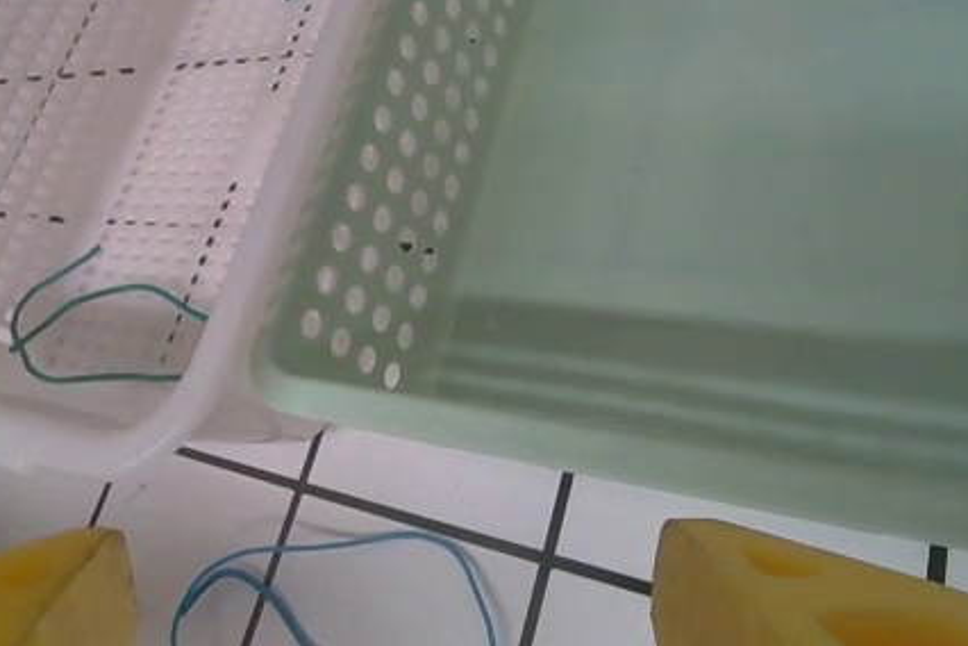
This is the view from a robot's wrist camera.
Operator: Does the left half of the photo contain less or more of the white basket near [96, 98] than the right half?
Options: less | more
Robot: more
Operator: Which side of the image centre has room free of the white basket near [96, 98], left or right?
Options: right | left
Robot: right
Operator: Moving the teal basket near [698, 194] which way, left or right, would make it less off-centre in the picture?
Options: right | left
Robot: left
